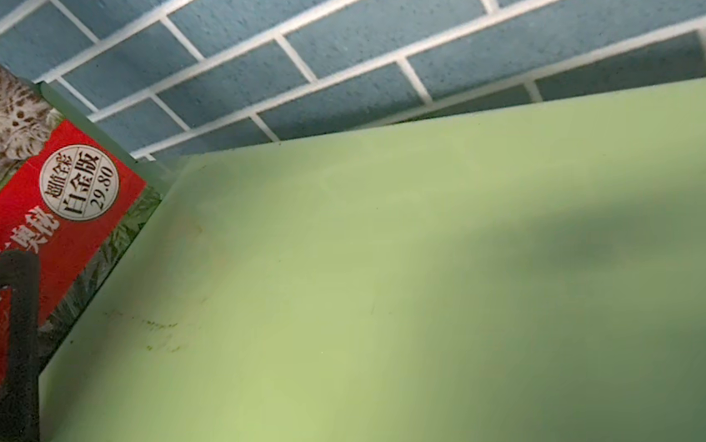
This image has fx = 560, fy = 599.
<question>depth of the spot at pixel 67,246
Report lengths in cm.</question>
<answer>27.0 centimetres</answer>
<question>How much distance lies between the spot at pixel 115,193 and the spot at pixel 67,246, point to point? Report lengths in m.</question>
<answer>0.030 metres</answer>
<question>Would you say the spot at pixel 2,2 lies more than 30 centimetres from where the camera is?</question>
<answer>yes</answer>
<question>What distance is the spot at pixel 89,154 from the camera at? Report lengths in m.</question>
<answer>0.275 metres</answer>
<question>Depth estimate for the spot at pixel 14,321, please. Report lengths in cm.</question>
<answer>23.8 centimetres</answer>
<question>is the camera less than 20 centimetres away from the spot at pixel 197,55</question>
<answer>no</answer>
